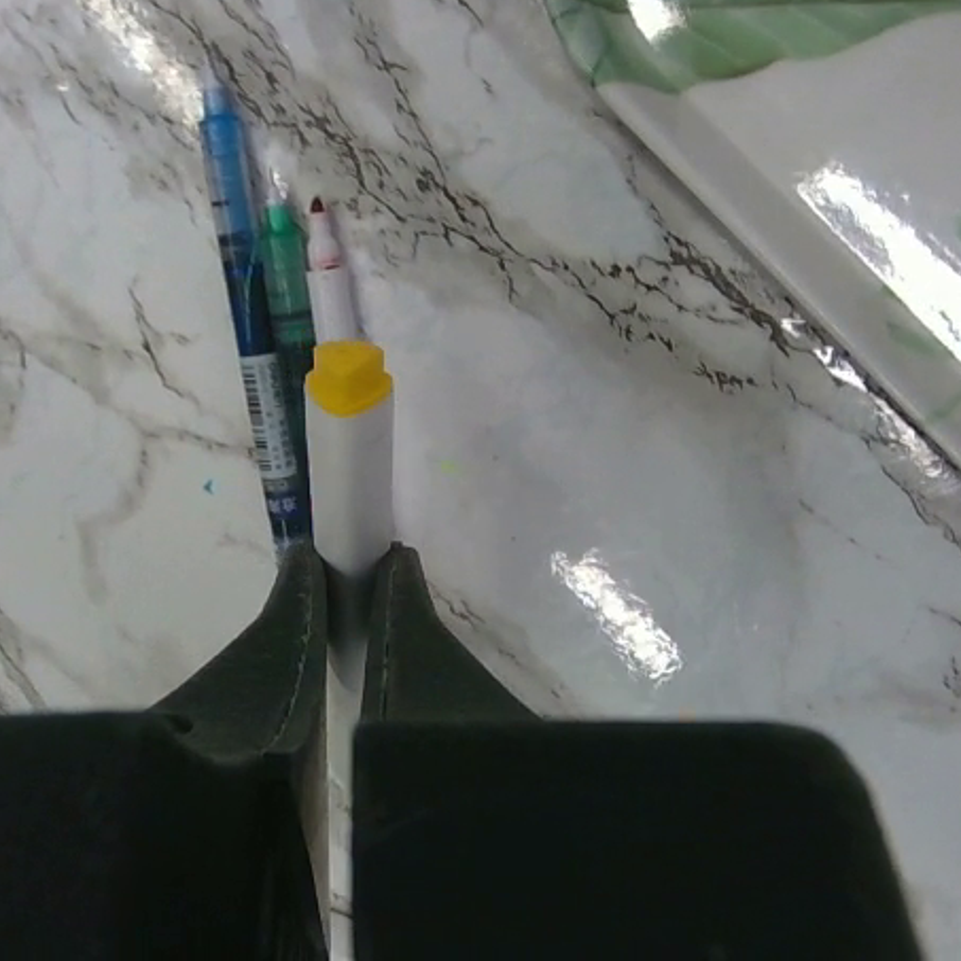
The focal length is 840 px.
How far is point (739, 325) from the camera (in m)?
0.170
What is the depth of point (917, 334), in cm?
15.7
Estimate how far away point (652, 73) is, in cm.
15.7
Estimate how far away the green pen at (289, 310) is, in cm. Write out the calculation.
True span ≈ 5.8 cm
Edges: (275, 187), (305, 438)
Span in pixels = √((305 − 275)² + (438 − 187)²) = 253 px
Depth = focal length × true span / span in pixels = 840 × 5.8 / 253 = 19.3 cm
